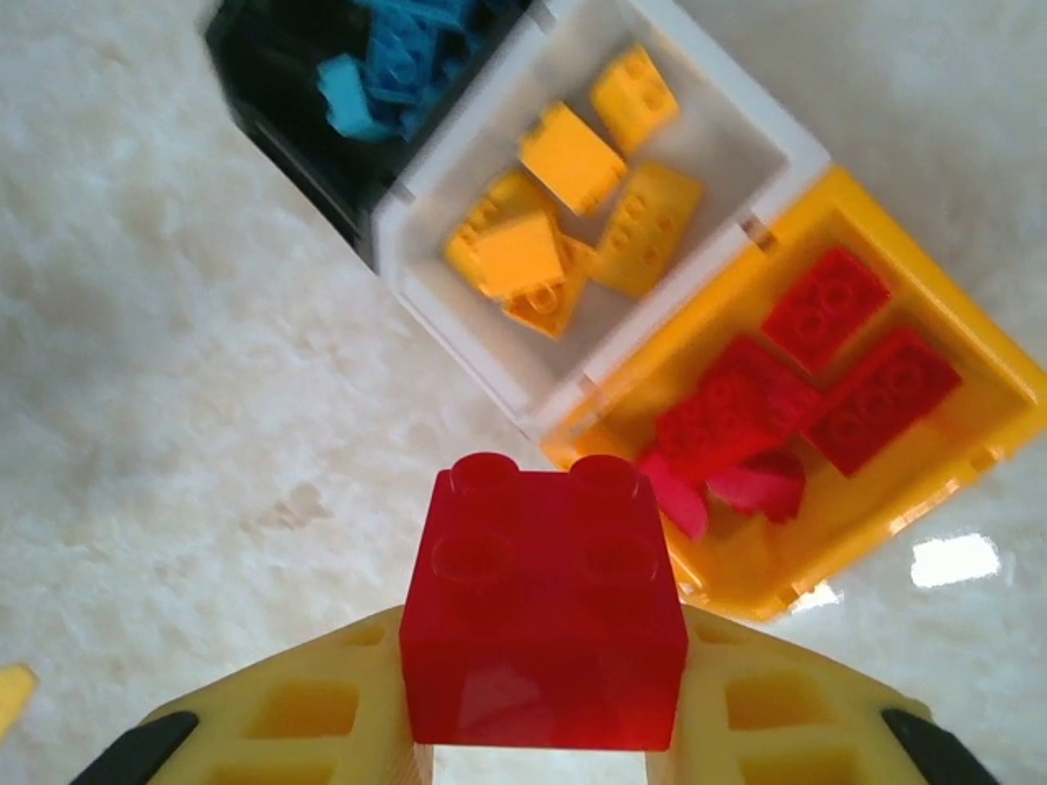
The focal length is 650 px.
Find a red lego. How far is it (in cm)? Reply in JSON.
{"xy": [543, 636], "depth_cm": 6.7}
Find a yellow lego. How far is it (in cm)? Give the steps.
Position in the image: (565, 154)
Edge pixels: (546, 187), (596, 134)
Size in the image = √((596 − 546)² + (187 − 134)²) = 73 px
True size ≈ 3.2 cm
Distance = focal length × true size / size in the image = 650 × 3.2 / 73 = 28.5 cm
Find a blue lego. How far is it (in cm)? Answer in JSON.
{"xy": [350, 115], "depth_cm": 32.4}
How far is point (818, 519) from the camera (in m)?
0.28
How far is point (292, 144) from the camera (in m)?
0.33
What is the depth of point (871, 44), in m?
0.28
